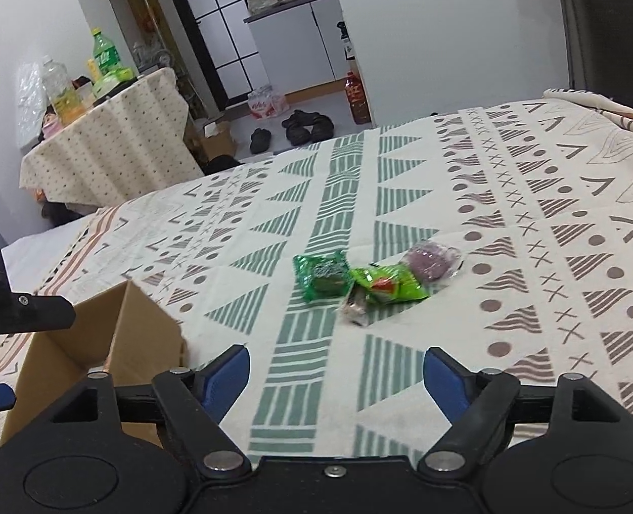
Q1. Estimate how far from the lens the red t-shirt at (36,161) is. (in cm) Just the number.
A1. not in the image

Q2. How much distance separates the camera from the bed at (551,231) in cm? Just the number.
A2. 31.2

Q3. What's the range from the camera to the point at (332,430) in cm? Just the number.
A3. 24.3

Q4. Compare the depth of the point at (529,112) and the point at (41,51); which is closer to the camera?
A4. point at (529,112)

